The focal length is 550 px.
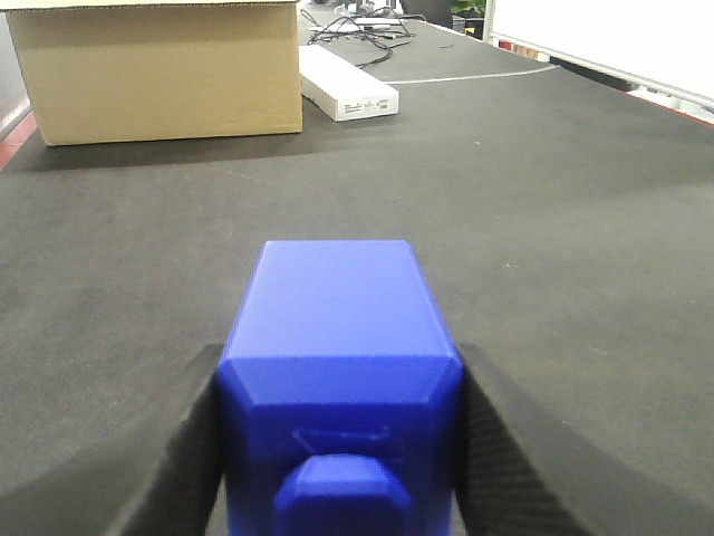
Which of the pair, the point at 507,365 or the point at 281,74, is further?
the point at 281,74

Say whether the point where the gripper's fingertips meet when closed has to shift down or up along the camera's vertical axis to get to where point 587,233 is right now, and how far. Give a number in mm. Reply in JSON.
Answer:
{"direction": "up", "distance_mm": 42}

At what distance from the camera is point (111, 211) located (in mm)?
746

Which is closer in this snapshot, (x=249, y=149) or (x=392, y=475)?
(x=392, y=475)

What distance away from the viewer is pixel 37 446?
40.5cm

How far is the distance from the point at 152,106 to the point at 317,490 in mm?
974

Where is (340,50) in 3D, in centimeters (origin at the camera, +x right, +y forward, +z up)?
(-0.7, 174.5, 60.8)

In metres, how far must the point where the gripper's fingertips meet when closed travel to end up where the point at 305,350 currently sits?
0.023

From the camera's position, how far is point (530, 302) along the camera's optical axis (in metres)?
0.553

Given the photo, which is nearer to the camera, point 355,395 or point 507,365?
point 355,395

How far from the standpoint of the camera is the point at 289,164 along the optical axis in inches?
35.29

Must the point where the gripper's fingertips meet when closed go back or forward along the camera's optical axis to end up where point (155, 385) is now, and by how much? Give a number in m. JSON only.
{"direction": "forward", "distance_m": 0.336}

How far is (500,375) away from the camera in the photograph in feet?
0.334

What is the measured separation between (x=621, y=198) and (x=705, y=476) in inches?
18.60

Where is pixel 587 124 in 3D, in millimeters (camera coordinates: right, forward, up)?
(468, 1063, 228)

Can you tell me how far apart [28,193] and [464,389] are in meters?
0.846

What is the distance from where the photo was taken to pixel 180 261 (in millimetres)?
629

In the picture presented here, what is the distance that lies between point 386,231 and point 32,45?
0.649m

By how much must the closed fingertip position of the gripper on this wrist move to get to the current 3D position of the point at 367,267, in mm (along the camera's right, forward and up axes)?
(6, 17, 24)

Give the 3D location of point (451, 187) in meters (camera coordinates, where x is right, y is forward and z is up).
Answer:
(0.159, 0.812, 0.083)

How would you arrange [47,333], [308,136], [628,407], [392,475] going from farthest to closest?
[308,136] → [47,333] → [628,407] → [392,475]

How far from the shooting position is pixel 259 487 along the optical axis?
0.095 metres

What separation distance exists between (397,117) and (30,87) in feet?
2.138

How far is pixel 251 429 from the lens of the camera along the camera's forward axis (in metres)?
0.093

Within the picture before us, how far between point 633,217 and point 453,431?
70.7 cm

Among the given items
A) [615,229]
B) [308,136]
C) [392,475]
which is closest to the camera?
[392,475]

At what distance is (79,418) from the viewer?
427mm
